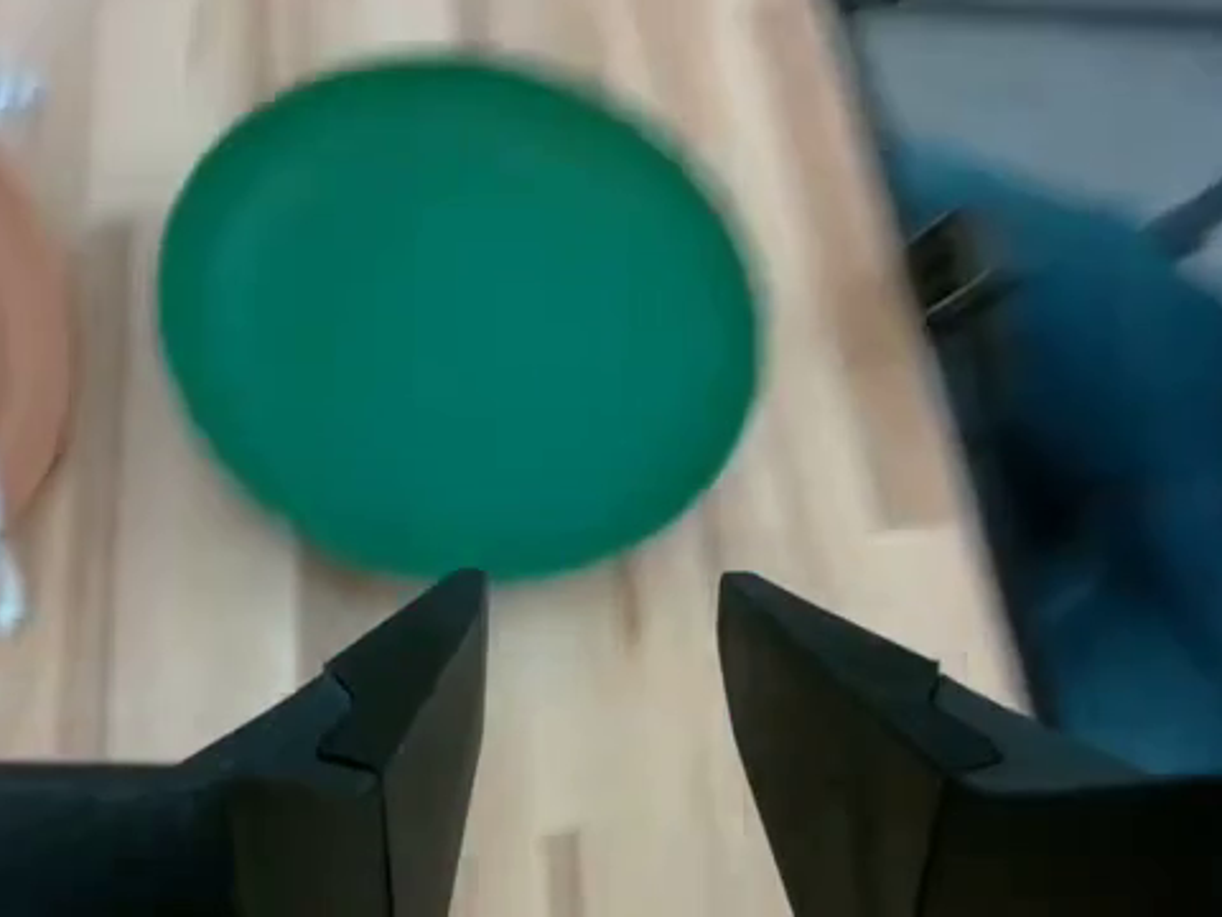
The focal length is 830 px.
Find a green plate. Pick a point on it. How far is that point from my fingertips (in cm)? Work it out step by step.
Where the fingertips would meet: pixel (603, 610), depth ≈ 11.0 cm
Green plate: pixel (459, 319), depth ≈ 37.7 cm
Ahead = object depth − fingertip depth = 37.7 − 11.0 = 26.7 cm
Right of the fingertips ≈ -4.1 cm
Down from the fingertips ≈ -8.6 cm
Total distance = √(ahead² + right² + down²) = √(26.7² + (-4.1)² + (-8.6)²) = 28.3 cm
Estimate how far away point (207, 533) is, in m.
0.34
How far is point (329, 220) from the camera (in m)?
0.37
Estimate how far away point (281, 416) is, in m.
0.34
